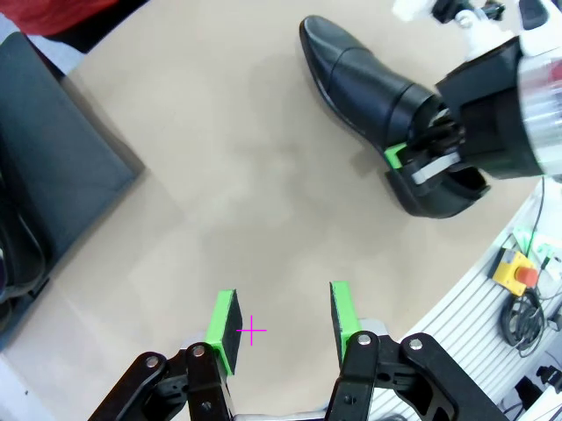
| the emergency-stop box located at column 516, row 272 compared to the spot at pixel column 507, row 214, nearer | The spot at pixel column 507, row 214 |
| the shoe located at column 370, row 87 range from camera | 29.7 cm |
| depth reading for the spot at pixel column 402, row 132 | 28.5 cm |
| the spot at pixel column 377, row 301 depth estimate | 40.6 cm |
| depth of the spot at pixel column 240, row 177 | 37.8 cm |
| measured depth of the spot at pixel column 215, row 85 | 36.6 cm |
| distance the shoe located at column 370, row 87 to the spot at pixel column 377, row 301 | 27.1 cm |
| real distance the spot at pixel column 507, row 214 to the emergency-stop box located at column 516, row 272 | 18.4 cm |
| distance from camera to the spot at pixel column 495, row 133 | 16.6 cm |
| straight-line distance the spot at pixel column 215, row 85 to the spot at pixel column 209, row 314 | 28.9 cm |
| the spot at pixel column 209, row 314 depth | 38.9 cm |
